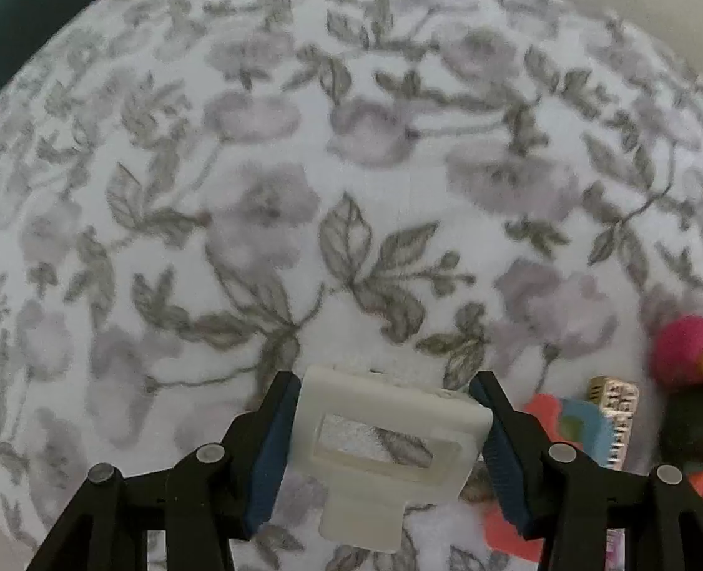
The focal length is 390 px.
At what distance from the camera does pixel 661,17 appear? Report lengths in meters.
I'd estimate 0.220 meters.
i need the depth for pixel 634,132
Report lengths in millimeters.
Depth: 194 millimeters.
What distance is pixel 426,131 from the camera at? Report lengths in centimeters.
Roughly 20.1 centimeters.
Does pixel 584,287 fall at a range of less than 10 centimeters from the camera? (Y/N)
N
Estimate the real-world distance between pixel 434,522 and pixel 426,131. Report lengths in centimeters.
About 19.7 centimeters apart.
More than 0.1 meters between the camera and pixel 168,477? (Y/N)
N
